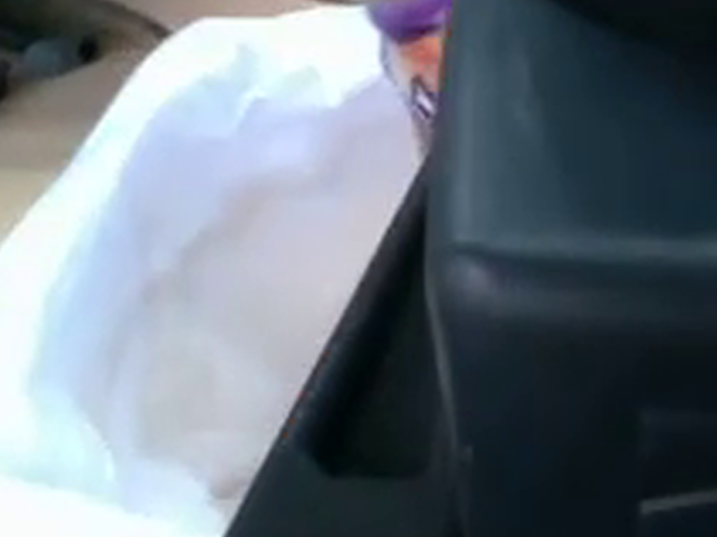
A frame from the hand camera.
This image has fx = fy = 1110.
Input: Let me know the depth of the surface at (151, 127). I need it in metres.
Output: 0.328
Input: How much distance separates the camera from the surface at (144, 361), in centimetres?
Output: 34.2
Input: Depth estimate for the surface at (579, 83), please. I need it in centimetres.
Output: 5.9
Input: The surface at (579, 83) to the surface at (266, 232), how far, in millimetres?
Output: 323
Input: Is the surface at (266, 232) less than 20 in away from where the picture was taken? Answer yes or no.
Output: yes
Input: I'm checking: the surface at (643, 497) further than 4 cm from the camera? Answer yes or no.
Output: yes
